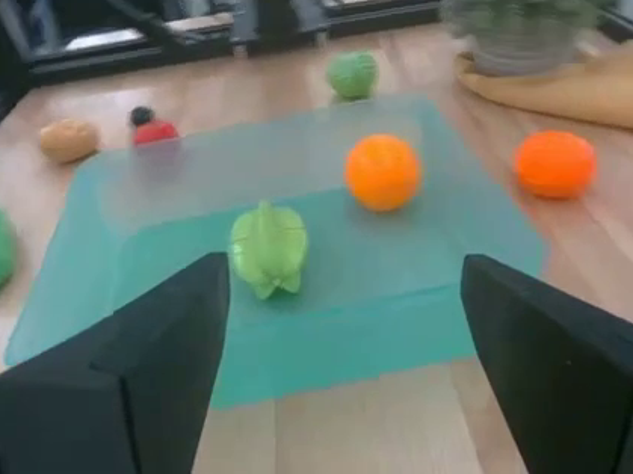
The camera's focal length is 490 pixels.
Sideways, where's the tan cloth at pixel (617, 89) compared to the fingertips?
(A) 24.7 cm left
(B) 24.7 cm right
Answer: (B) 24.7 cm right
